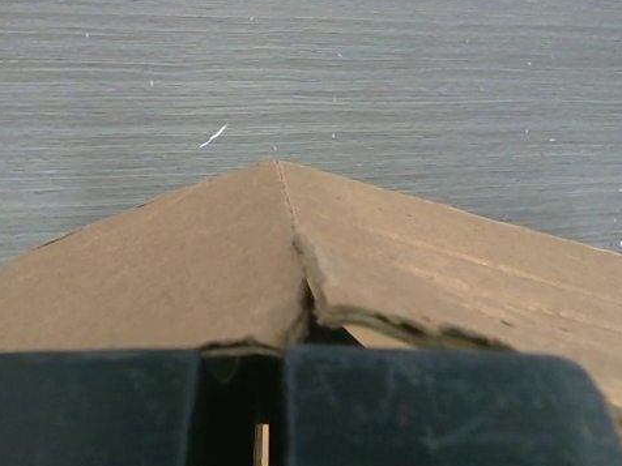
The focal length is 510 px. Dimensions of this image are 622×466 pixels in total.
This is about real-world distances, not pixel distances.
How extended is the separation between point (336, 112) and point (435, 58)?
9.4 cm

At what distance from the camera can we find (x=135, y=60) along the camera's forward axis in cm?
33.5

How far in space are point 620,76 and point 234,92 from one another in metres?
0.315

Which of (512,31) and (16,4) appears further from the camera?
(512,31)

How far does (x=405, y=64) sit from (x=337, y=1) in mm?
70

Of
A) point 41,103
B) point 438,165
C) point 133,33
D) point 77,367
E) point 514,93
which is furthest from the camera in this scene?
point 514,93

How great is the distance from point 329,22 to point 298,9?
0.025m

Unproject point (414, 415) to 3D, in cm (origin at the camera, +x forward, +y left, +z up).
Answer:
(3.3, -0.6, -1.1)

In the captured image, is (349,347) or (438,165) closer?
(349,347)

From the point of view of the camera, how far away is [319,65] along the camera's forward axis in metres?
0.366

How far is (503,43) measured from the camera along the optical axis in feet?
1.332

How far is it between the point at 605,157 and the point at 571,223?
0.065m

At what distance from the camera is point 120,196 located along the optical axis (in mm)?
318

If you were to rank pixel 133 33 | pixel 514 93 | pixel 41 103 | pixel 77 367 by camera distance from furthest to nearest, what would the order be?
pixel 514 93 → pixel 133 33 → pixel 41 103 → pixel 77 367

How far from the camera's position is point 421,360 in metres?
0.036

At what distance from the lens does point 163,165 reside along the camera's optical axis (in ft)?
1.076

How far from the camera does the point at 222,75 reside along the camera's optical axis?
348 millimetres

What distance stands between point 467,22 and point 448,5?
2.0 cm

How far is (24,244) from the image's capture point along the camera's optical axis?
0.982 feet

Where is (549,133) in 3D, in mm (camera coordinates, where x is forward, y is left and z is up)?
(401, -181, 76)

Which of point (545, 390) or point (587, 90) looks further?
point (587, 90)

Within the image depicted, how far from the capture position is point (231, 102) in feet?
1.135

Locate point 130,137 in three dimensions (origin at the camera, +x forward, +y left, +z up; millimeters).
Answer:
(326, 119, 63)
